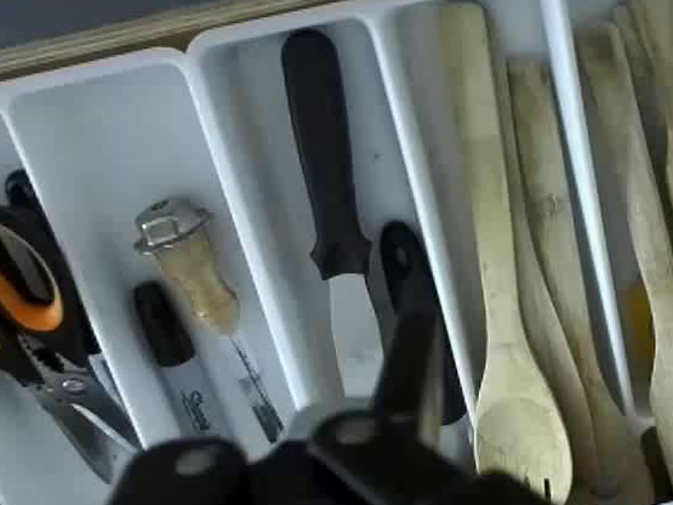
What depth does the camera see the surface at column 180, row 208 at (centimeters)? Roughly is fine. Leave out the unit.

53

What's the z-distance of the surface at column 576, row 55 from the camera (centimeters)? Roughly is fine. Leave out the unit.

47

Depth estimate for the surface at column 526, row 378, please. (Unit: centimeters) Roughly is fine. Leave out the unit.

50

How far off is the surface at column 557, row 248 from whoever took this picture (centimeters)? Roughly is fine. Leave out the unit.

50

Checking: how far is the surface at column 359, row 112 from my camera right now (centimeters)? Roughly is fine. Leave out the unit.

51

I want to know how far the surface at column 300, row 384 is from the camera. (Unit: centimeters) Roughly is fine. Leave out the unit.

54

